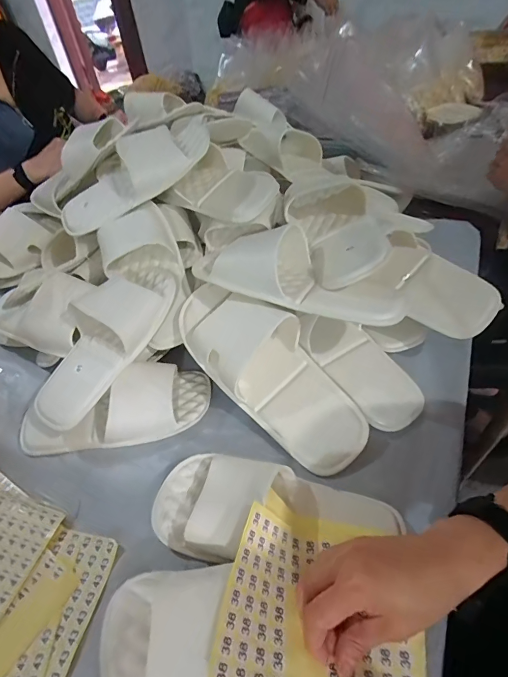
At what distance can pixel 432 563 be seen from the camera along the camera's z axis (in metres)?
0.27

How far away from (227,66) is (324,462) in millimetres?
1282

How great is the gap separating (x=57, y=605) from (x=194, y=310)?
0.33 m

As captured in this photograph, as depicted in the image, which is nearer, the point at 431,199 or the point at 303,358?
the point at 303,358

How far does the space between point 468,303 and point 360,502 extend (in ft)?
0.90

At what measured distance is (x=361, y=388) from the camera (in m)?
0.44

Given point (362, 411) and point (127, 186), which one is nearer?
point (362, 411)

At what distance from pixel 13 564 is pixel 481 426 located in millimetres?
1001

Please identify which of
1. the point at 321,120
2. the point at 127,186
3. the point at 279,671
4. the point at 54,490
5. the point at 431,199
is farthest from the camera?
the point at 321,120

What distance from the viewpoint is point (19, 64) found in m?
1.09

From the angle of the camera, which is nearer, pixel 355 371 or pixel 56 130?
pixel 355 371

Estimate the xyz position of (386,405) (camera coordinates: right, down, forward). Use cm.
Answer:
(15.1, 7.7, 43.1)

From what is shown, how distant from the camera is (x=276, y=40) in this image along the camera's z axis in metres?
1.53

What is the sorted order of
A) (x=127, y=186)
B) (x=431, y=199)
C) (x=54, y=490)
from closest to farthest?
(x=54, y=490) → (x=127, y=186) → (x=431, y=199)

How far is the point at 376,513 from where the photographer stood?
359mm

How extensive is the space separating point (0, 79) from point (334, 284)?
1.19m

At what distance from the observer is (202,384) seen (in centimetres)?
48.8

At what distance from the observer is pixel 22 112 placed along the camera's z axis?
1.10m

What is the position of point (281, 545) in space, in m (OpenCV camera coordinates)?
(0.024, 0.179, 0.326)

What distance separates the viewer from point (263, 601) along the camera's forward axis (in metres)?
0.29

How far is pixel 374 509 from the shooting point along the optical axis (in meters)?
0.36

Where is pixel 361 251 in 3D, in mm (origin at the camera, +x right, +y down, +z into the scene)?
(128, -104, 451)

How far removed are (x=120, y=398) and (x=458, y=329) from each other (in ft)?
1.33
